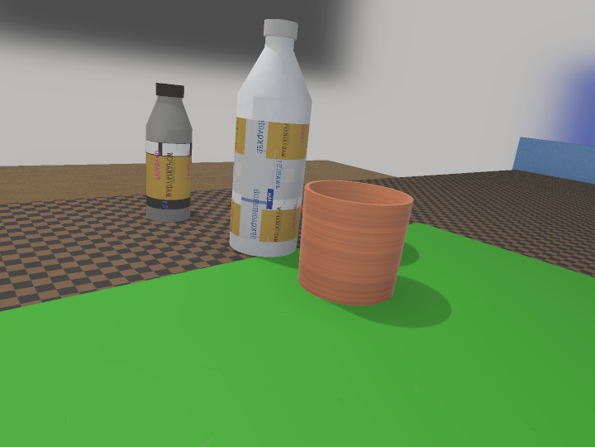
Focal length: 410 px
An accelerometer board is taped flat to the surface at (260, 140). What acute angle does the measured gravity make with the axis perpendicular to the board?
90 deg

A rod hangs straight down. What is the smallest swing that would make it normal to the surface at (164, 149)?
90 deg

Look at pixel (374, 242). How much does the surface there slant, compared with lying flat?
88 deg

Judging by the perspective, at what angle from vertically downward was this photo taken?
74 deg

